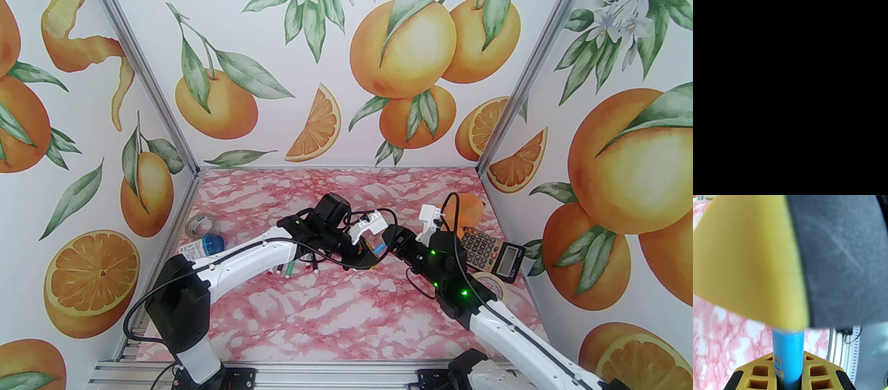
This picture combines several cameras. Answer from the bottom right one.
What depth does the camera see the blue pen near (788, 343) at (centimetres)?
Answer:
5.0 cm
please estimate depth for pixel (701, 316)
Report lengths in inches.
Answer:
8.6 in
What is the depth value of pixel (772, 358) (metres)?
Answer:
0.078 m
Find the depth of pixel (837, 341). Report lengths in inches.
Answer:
13.2 in
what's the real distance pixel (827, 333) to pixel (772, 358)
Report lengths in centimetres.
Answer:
28.5 cm
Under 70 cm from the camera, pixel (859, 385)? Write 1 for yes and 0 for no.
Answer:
1
